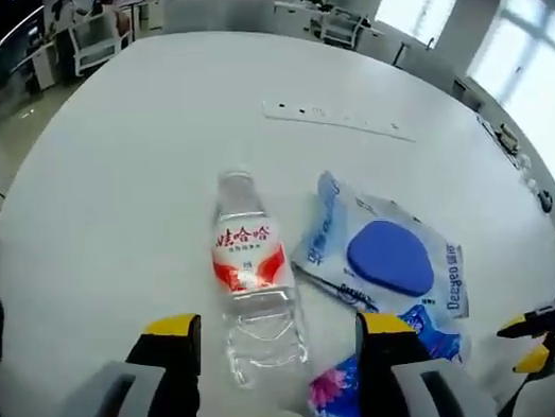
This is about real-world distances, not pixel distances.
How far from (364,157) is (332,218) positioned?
14.1 centimetres

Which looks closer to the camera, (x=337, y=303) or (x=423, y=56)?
(x=337, y=303)

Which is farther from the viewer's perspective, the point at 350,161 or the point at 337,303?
the point at 350,161

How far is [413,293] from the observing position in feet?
0.608

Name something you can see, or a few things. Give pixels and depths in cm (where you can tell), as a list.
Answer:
- flat white strip (335, 119): 34.1 cm
- blue floral packet (340, 400): 11.6 cm
- clear water bottle (250, 273)
- white table (123, 167): 21.8 cm

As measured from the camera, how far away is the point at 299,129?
0.304 m

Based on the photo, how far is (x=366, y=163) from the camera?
292mm

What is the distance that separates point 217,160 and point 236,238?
5.41 inches

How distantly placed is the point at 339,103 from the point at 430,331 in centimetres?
38.7

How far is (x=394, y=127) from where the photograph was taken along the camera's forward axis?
1.238 ft

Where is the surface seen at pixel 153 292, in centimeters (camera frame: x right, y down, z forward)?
(-10.3, 6.8, 15.6)

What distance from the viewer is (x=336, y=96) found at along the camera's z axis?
1.304ft

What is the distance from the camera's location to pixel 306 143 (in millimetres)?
289

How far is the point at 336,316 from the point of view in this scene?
173 millimetres

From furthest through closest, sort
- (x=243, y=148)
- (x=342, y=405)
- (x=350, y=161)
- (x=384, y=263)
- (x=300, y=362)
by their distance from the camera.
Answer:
(x=350, y=161) > (x=243, y=148) > (x=384, y=263) > (x=300, y=362) > (x=342, y=405)

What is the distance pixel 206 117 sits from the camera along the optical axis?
0.946 feet

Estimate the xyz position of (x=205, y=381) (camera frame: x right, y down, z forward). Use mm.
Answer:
(-55, 130, 126)

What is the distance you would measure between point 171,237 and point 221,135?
0.148 m
